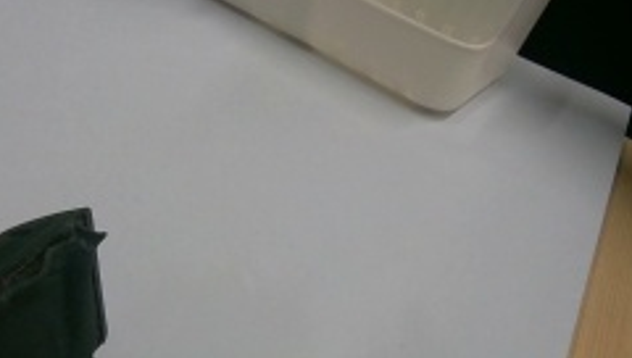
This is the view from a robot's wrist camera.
Of the spot at pixel x=459, y=264 and the spot at pixel x=264, y=53, which lies nearer to the camera?
spot at pixel x=459, y=264
I'd like the distance from the camera to the spot at pixel x=578, y=306. Answer in m.
0.25
What's the z-distance of the spot at pixel x=575, y=332 from the camera? Answer in m.
0.24
what is distance of the spot at pixel x=201, y=185 to the camera
Answer in m.
0.25
